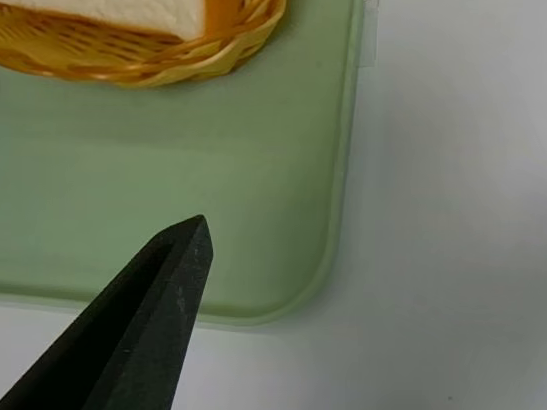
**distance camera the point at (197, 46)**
23.4 cm.

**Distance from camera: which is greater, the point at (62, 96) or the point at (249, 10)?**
The point at (62, 96).

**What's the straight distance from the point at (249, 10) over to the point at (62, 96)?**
12.6 cm.

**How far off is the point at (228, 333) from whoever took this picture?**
26.6 cm.

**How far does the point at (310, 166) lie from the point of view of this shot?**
26.6 cm.

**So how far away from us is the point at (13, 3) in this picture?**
29.2 cm.

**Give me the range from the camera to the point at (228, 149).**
28.2 cm.

